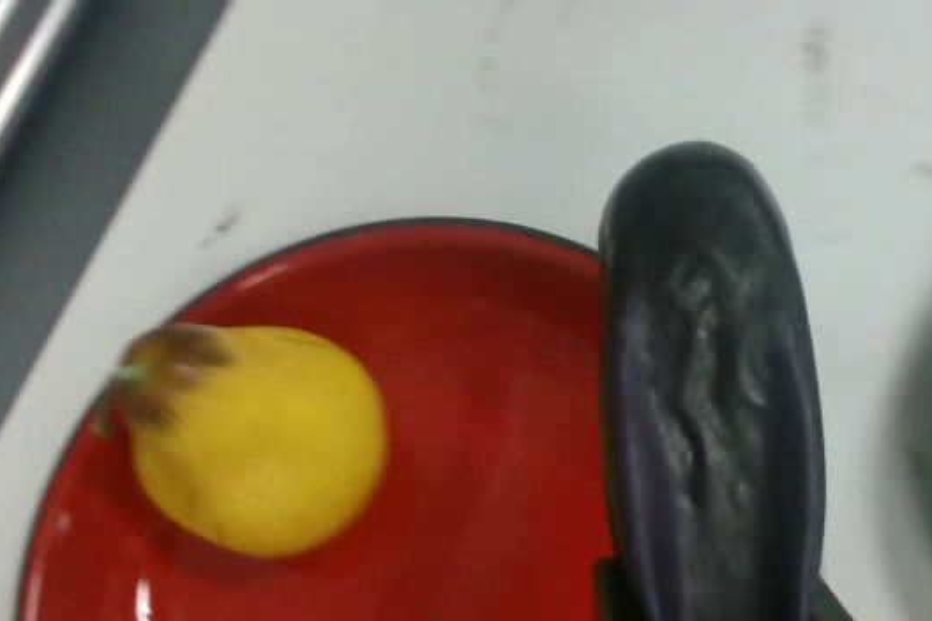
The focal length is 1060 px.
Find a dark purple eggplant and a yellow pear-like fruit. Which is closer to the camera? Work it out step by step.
Dark purple eggplant: pixel (712, 440), depth: about 14.9 cm
Yellow pear-like fruit: pixel (255, 440), depth: about 31.4 cm
Compare the depths: 14.9 < 31.4
Closer: dark purple eggplant
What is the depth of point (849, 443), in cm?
34.9
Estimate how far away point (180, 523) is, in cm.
33.2
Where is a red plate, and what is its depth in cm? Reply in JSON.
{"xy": [475, 584], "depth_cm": 35.1}
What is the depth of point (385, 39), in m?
0.402
